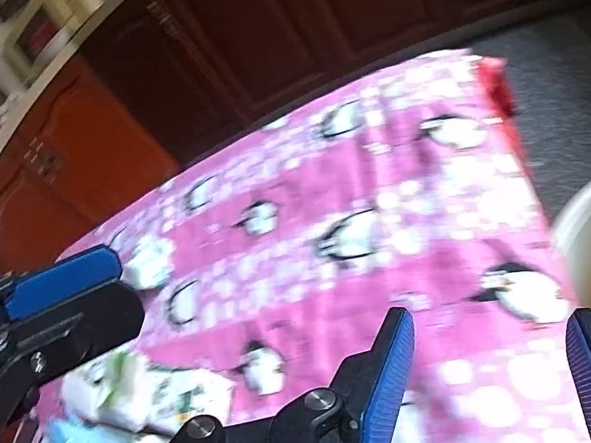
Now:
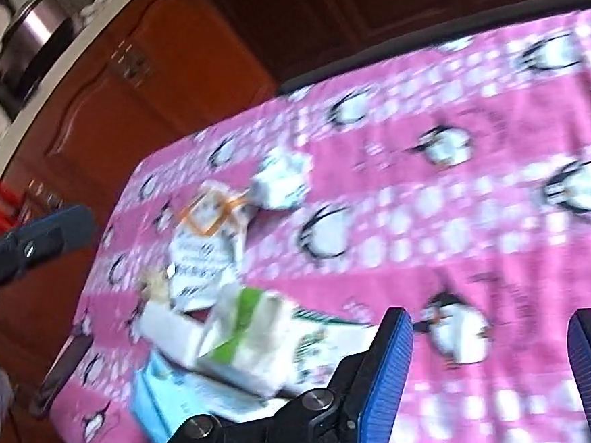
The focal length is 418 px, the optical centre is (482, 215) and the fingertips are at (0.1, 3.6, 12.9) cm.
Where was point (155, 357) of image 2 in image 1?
[72, 416]
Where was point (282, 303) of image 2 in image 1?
[138, 359]
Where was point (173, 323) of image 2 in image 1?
[81, 388]
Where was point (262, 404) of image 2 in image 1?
[136, 438]
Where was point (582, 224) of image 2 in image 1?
[344, 270]
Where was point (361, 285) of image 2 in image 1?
[203, 343]
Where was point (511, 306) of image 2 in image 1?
[294, 345]
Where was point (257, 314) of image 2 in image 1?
[124, 369]
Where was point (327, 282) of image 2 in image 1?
[184, 343]
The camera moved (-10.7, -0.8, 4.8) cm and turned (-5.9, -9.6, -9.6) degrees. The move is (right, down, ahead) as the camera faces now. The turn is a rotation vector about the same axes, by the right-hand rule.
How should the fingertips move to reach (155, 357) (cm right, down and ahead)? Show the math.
Match in image 1: (72, 416)
Lens distortion: too large to triangulate
Depth by eye ≈ 21.1 cm
Right of the camera ≈ -22.7 cm
Down from the camera ≈ 9.9 cm
Offset = (right, down, depth) - fingertips = (-22.7, 9.9, 21.1) - (0.1, 3.6, 12.9) = (-22.8, 6.3, 8.2) cm
Would closing now pinch that exact spot? no
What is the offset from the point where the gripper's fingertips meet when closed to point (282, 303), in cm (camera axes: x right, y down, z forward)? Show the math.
Match in image 1: (138, 359)
Lens distortion: too large to triangulate
Depth by eye ≈ 20.1 cm
Right of the camera ≈ -10.7 cm
Down from the camera ≈ 4.7 cm
Offset = (right, down, depth) - fingertips = (-10.7, 4.7, 20.1) - (0.1, 3.6, 12.9) = (-10.8, 1.1, 7.2) cm
Would closing now pinch that exact spot? no
